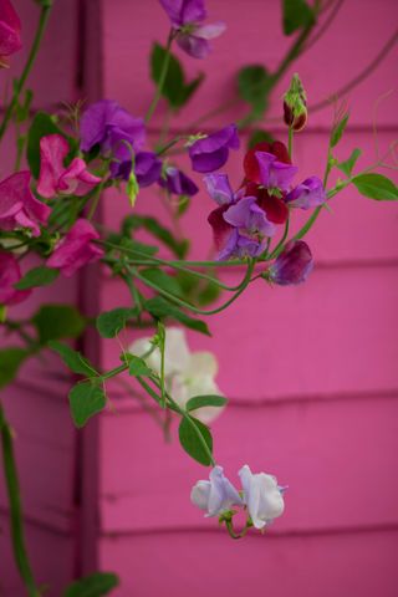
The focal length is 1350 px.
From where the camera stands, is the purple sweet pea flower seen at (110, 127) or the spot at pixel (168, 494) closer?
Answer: The purple sweet pea flower seen at (110, 127) is closest.
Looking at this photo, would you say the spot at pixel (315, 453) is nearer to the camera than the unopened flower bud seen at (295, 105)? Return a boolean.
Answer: False
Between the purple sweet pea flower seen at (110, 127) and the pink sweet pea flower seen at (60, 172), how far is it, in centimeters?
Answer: approx 4.6cm
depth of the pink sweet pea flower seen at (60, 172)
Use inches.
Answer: Roughly 29.6in.
